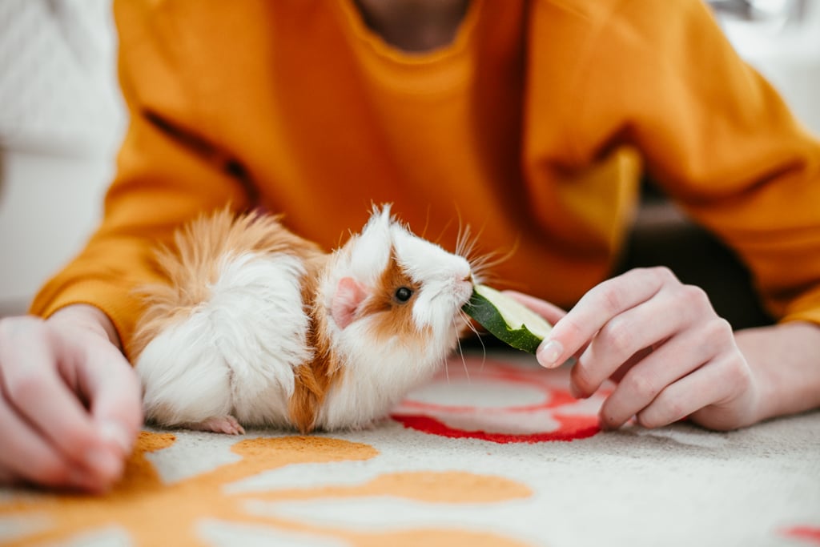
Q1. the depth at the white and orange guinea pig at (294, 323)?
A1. 0.527 metres

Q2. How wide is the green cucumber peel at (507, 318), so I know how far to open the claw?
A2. 0.023 metres

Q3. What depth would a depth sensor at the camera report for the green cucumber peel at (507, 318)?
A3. 0.502 metres

